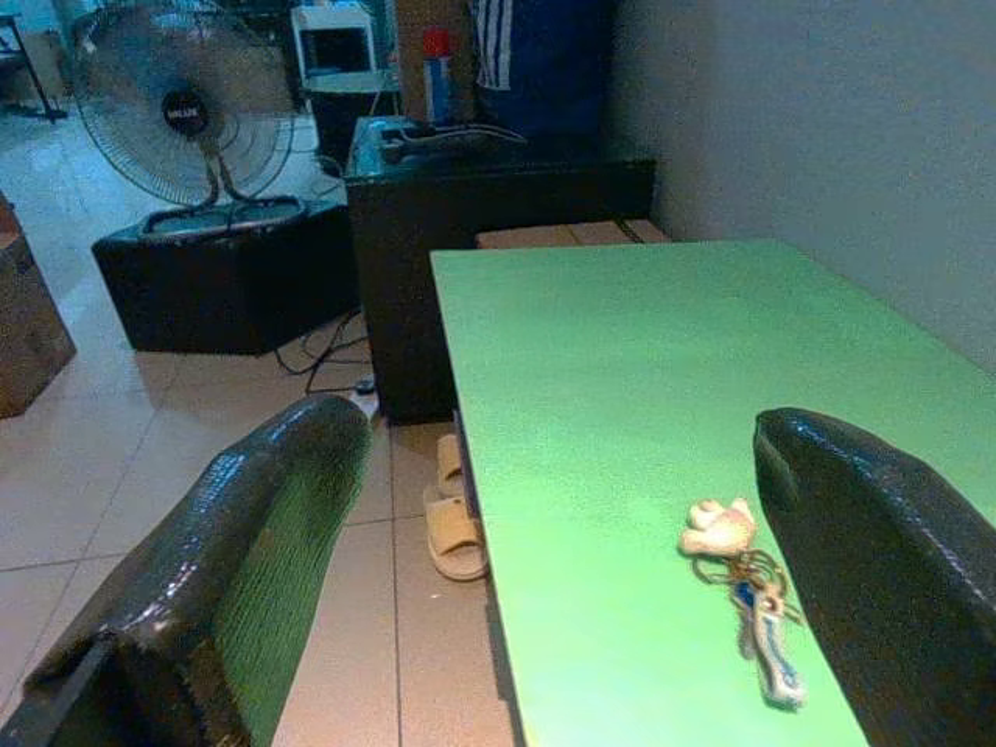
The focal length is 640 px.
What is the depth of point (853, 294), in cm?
68.9
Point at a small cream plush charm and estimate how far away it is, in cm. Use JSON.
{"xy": [721, 533], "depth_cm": 37.0}
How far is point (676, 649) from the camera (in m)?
0.33
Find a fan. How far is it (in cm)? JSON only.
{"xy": [206, 125], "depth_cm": 140.6}
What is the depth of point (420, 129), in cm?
124.2
